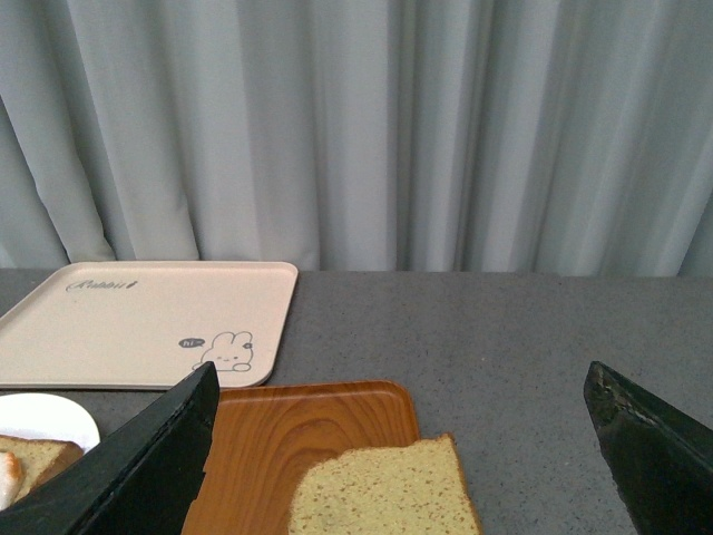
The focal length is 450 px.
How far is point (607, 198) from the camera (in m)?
0.64
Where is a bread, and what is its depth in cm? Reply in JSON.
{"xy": [382, 490], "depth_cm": 35.4}
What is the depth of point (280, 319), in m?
0.59
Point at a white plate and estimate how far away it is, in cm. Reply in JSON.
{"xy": [28, 415], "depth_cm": 43.2}
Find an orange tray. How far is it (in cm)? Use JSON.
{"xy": [273, 431], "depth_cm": 43.5}
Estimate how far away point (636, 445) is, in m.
0.08
